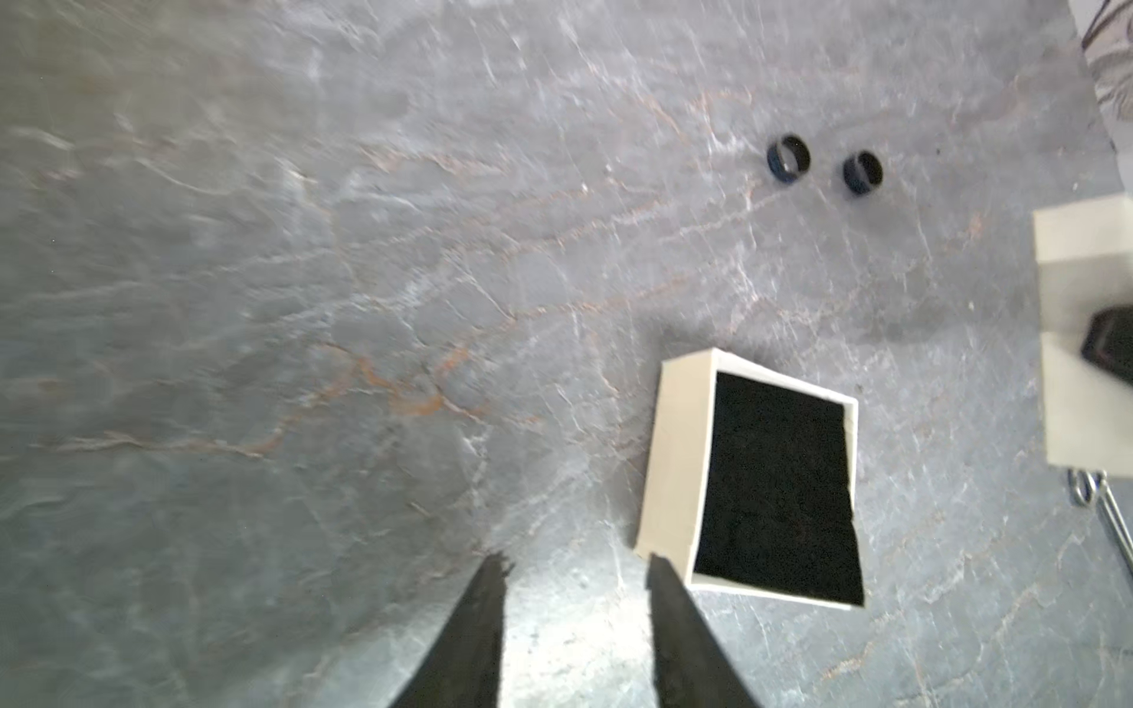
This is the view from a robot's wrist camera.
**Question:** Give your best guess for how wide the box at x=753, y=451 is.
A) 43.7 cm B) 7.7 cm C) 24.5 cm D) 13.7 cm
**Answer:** B

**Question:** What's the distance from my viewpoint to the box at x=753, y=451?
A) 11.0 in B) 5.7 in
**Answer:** B

